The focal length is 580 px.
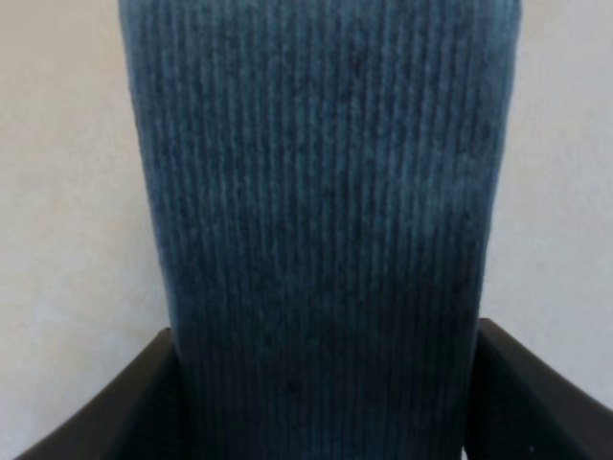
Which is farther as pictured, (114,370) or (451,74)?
(114,370)

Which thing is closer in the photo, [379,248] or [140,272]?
[379,248]

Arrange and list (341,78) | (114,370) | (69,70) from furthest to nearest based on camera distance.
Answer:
(114,370) → (69,70) → (341,78)

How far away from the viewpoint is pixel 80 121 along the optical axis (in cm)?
29.4

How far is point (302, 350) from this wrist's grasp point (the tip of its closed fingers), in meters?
0.02

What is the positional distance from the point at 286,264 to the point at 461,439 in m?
0.05

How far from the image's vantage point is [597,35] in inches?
9.40

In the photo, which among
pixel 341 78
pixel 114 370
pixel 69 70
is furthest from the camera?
pixel 114 370

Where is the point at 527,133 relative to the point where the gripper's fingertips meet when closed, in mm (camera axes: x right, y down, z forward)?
(90, -70, 134)

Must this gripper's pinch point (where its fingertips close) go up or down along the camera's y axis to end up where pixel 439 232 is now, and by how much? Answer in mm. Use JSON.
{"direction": "up", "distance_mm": 28}

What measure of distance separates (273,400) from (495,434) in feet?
0.12

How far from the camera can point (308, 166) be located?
8.7 centimetres

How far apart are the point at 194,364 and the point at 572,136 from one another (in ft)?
0.69

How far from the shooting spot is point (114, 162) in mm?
296

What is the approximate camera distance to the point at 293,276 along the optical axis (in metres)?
0.09

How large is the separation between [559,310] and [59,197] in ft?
0.83

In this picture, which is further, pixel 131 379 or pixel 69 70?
pixel 69 70

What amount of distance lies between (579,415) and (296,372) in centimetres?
4.3

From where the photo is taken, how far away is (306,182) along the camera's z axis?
8.8 centimetres

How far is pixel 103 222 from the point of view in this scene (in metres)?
0.31

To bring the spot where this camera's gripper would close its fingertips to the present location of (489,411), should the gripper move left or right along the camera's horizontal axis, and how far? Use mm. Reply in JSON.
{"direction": "right", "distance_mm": 27}

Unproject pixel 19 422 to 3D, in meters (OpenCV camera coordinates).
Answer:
(-0.171, 0.113, 0.348)

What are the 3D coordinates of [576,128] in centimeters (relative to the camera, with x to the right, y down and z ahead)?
(11.3, -4.3, 25.0)

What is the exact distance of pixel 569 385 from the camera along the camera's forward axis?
90 mm

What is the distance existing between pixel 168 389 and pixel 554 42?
0.22 metres

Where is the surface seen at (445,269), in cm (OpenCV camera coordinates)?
(2.2, 0.6, 9.3)

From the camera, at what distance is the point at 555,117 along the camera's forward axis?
9.86 inches
